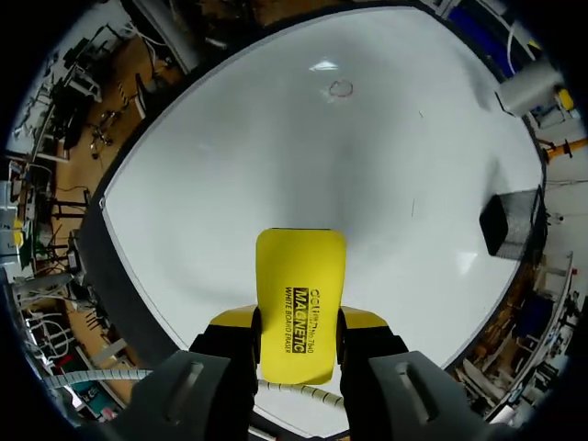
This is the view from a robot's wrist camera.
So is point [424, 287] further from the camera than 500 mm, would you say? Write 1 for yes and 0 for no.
0

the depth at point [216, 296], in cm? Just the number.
19.4

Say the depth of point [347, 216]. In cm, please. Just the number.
19.0

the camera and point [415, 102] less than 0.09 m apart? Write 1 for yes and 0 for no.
0

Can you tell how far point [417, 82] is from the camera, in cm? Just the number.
18.5

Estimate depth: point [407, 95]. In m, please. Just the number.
0.186

